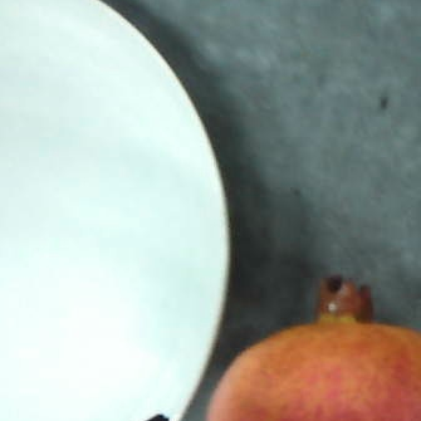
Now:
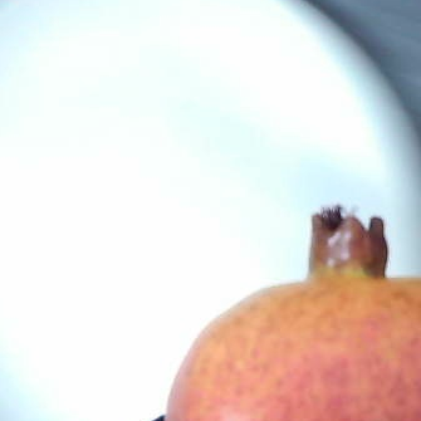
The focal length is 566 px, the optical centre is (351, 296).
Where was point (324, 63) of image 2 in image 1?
[88, 34]
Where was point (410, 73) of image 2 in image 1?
[188, 37]
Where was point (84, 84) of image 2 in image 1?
out of view
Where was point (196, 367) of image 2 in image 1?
moved
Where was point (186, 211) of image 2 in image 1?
out of view
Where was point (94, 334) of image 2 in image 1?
out of view
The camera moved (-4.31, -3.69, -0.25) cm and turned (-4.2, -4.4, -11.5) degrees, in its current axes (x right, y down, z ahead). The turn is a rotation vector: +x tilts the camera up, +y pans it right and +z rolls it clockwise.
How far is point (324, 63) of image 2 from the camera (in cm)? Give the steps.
In image 1: (88, 34)
Lens distortion: small
With the camera's turn undone = (88, 34) rotated by (4.2, 4.4, 11.5) degrees = (191, -54)
Disparity in x = 191 - 324 = -133 px
Pixels from centre = 191 - 351 = -160 px
Depth = (focal length * move right - pixels from centre * move ahead) / disparity = (566 * (-4.31) - (-160) * (-0.25)) / (-133) = (-2439.46 - 40) / (-133) = -2479.46 / (-133) = 18.6 cm
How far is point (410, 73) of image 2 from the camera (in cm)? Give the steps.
In image 1: (188, 37)
Lens distortion: small
With the camera's turn undone = (188, 37) rotated by (4.2, 4.4, 11.5) degrees = (288, -34)
Disparity in x = 288 - 410 = -122 px
Pixels from centre = 288 - 351 = -63 px
Depth = (focal length * move right - pixels from centre * move ahead) / disparity = (566 * (-4.31) - (-63) * (-0.25)) / (-122) = (-2439.46 - 15.75) / (-122) = -2455.21 / (-122) = 20.1 cm
